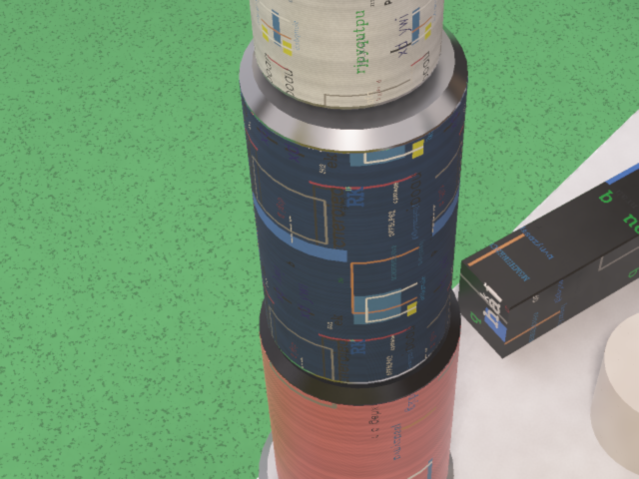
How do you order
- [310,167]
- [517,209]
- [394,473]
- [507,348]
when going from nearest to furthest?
[310,167] < [394,473] < [507,348] < [517,209]

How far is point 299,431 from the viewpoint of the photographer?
0.45 metres

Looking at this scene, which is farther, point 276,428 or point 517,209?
point 517,209

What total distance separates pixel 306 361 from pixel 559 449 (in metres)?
0.20

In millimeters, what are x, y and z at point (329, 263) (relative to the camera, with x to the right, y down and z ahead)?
(3, 7, 365)

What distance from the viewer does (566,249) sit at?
0.59 meters

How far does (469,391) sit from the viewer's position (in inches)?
23.05

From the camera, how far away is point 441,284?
39.6 cm

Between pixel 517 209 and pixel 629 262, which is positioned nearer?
pixel 629 262

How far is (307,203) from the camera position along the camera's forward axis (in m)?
0.35

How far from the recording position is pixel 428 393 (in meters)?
0.43

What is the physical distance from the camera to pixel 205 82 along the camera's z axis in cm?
180.4

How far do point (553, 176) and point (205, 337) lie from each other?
0.53 meters

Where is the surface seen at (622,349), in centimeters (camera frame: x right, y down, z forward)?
(13.6, 5.0, 54.2)

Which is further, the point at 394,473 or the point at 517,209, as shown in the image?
the point at 517,209

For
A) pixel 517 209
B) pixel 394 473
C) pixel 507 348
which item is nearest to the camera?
pixel 394 473

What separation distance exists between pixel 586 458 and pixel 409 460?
13.9cm

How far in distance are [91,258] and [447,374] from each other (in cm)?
120.8

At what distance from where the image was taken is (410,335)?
0.40 m

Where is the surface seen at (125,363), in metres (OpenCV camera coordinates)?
(-0.238, 0.153, 1.480)

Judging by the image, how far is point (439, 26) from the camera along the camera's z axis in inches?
12.82

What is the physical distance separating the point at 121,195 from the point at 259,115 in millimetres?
1351
